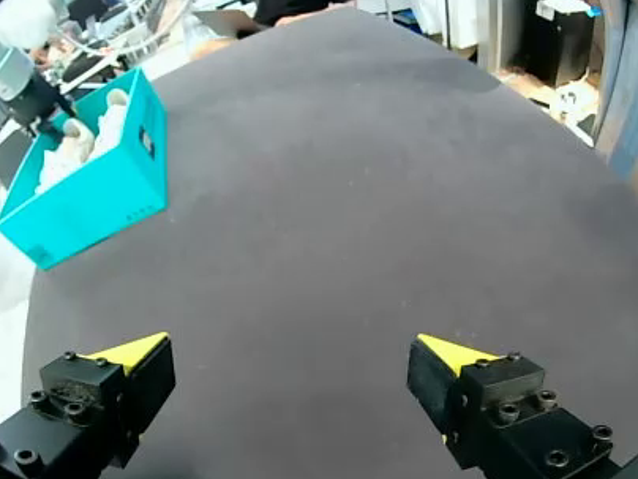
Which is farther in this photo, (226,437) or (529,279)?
(529,279)

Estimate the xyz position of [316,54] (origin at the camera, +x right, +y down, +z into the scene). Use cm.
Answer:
(0.0, -43.5, 70.5)

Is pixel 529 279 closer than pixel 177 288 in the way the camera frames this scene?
Yes

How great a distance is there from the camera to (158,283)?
40.7 cm

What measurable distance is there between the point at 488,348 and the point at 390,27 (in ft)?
2.60

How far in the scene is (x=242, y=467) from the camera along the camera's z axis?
10.27 inches

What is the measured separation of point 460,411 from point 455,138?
454 millimetres

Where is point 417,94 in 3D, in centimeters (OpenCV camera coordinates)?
(17.8, -25.2, 53.2)

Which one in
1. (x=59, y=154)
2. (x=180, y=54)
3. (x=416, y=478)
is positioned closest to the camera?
(x=416, y=478)

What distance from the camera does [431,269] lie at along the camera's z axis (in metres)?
0.35

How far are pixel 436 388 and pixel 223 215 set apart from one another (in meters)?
0.41

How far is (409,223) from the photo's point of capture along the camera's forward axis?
386mm

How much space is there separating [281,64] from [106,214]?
522 mm

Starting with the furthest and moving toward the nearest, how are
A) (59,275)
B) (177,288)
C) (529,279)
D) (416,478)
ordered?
(59,275)
(177,288)
(529,279)
(416,478)

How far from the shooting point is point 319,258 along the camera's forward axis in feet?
1.26

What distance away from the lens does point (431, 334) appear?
0.31 m

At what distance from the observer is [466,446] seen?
68 millimetres

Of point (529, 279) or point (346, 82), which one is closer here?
point (529, 279)

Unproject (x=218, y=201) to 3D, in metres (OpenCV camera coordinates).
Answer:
(-0.147, -0.055, 0.474)

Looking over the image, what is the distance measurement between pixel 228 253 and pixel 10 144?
1.90 metres

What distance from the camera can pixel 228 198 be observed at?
47.3 cm

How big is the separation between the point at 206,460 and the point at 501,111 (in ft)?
2.06

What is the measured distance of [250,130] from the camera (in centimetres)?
56.5
